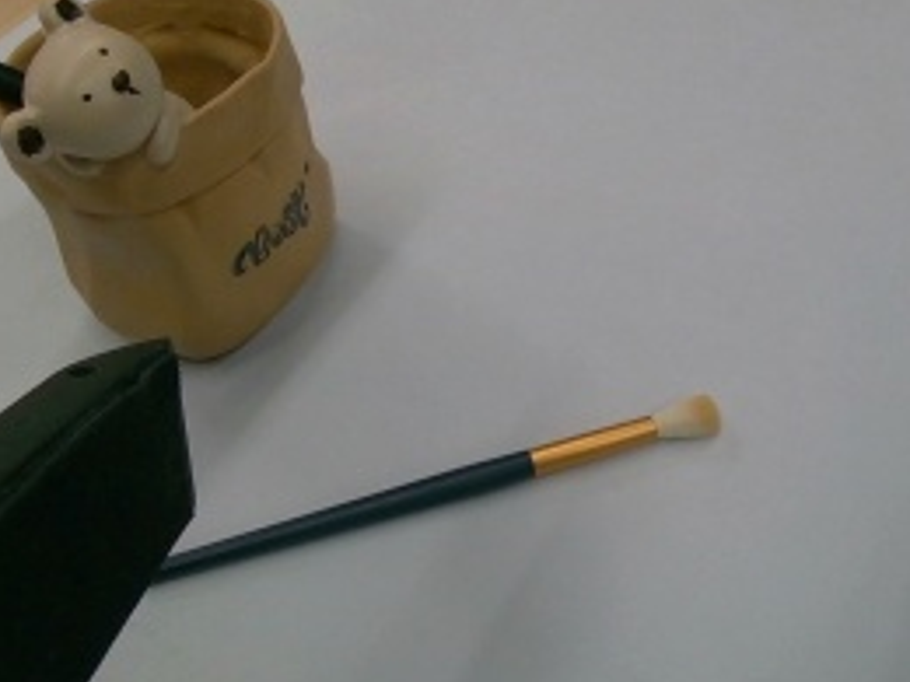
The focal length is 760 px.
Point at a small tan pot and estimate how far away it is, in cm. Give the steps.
Pixel: (190, 239)
Opposite edges: (57, 230), (302, 103)
Apparent size = √((302 - 57)² + (230 - 103)²) = 276 px
Actual size ≈ 7.3 cm
Distance = focal length · actual size / apparent size = 760 · 7.3 / 276 = 20.1 cm
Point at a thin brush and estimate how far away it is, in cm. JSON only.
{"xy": [687, 421], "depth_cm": 21.0}
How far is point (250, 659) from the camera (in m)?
0.184
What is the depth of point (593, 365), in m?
0.227
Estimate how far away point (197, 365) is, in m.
0.232
